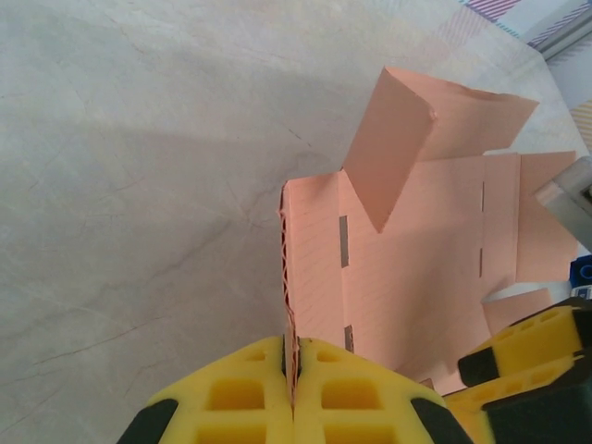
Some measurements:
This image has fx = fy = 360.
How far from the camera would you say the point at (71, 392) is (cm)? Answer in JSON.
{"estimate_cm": 12}
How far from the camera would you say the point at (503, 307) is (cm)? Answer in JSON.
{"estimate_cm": 23}
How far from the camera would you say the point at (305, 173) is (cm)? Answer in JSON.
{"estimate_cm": 21}
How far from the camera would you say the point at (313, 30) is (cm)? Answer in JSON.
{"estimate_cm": 27}
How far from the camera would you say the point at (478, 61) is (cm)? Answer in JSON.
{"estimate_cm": 44}
